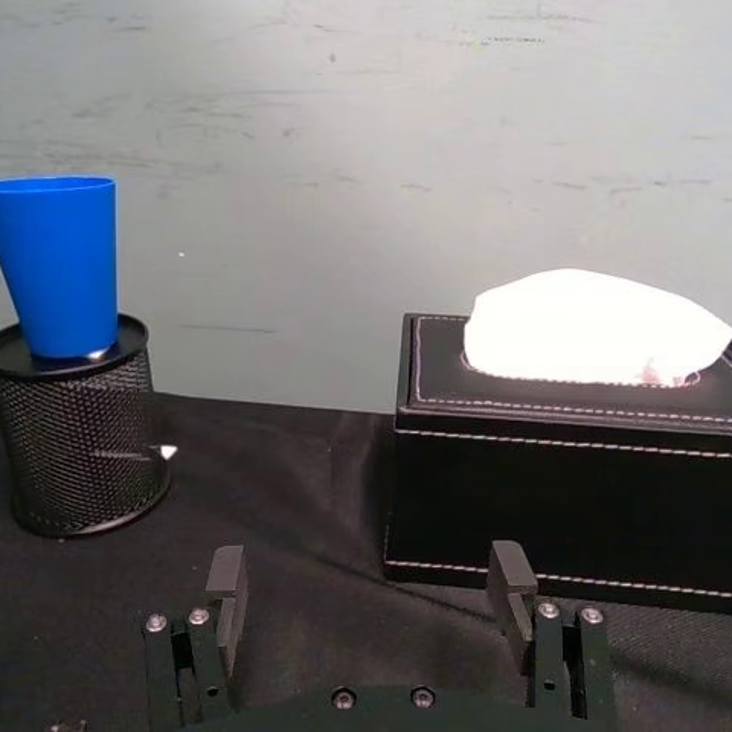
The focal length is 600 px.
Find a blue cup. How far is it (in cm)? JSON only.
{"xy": [48, 224], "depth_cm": 26.0}
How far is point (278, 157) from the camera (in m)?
0.635
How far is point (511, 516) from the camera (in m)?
0.270
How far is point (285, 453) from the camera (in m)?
0.392
